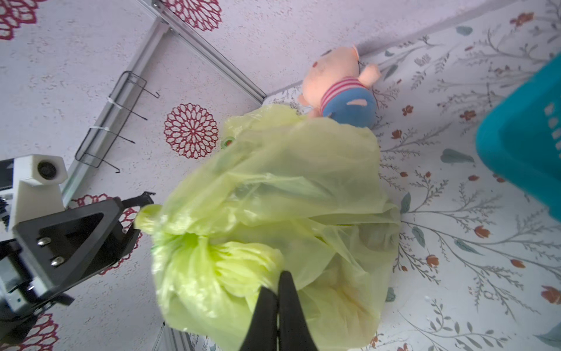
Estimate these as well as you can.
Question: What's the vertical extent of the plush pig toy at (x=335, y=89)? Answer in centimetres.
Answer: 9.7cm

